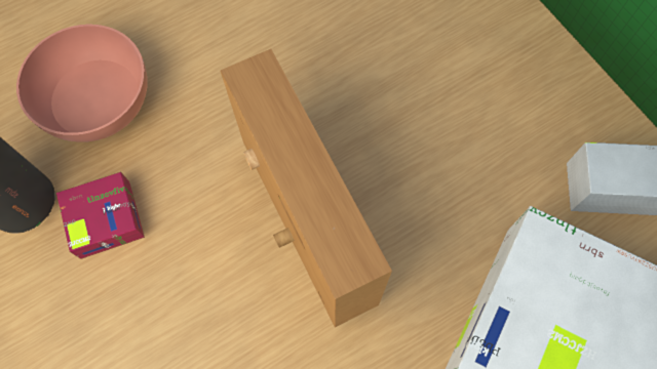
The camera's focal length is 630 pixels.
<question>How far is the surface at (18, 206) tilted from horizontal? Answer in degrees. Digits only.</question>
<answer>90</answer>
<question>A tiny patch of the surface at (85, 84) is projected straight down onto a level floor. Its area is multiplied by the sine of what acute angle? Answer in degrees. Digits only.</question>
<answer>90</answer>
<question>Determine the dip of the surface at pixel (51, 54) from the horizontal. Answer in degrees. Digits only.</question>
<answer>74</answer>
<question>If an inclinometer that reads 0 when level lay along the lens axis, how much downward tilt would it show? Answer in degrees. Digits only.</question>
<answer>69</answer>
